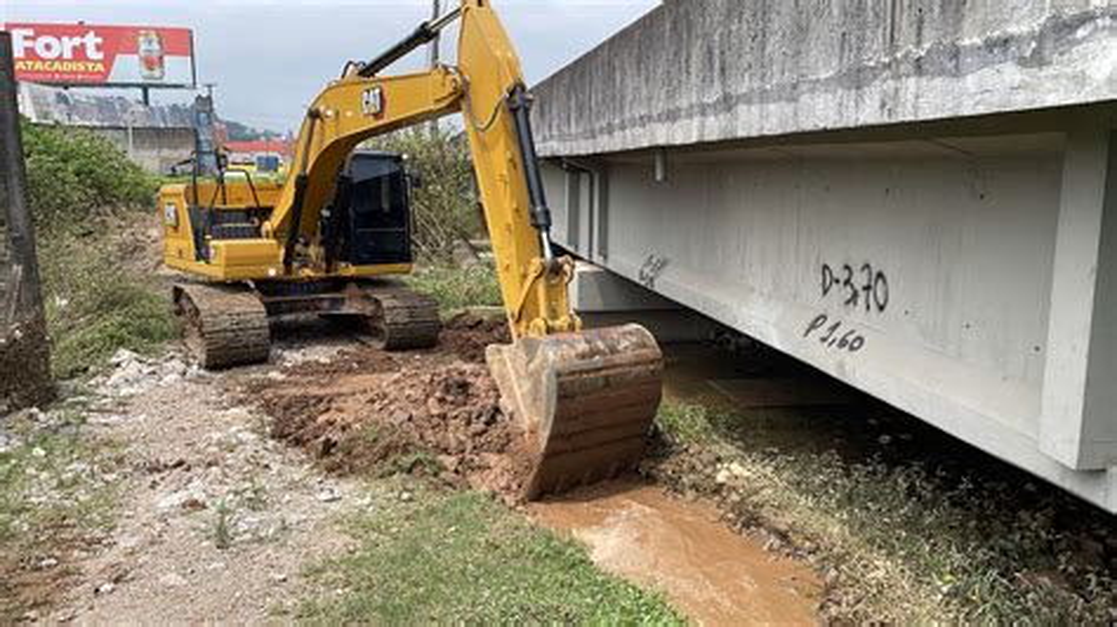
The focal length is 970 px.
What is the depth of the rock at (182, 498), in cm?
623.8
